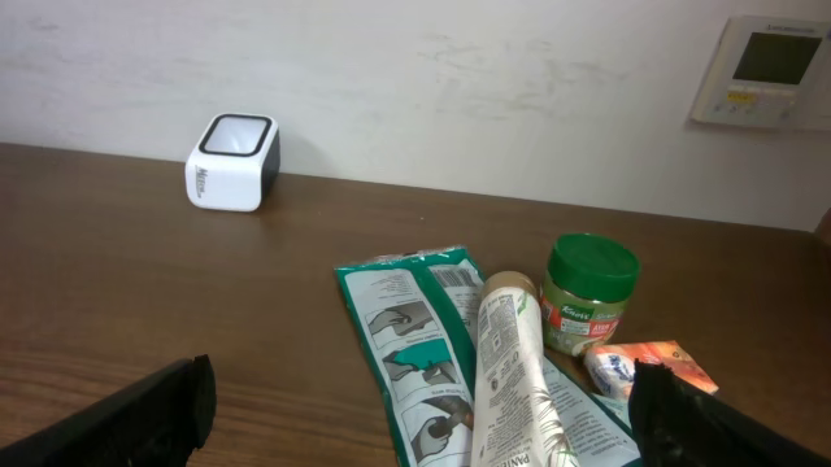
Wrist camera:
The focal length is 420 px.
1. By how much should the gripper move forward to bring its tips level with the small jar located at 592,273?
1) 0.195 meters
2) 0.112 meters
1) 0.195 meters
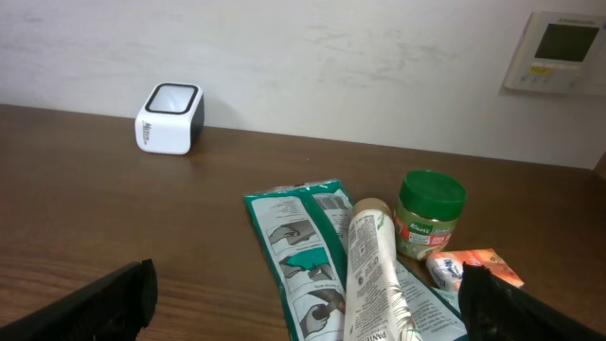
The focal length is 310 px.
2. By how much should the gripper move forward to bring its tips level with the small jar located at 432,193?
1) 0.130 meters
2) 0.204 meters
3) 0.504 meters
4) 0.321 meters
2) 0.204 meters
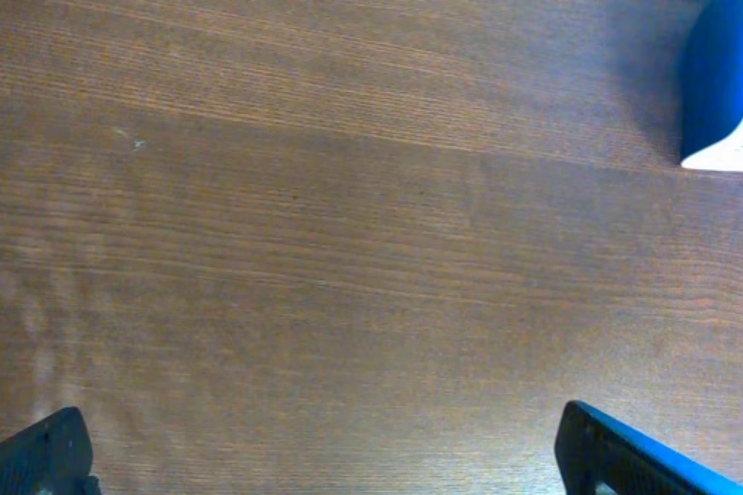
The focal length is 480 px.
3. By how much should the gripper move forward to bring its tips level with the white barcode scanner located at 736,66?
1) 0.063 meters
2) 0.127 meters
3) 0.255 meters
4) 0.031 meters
3) 0.255 meters
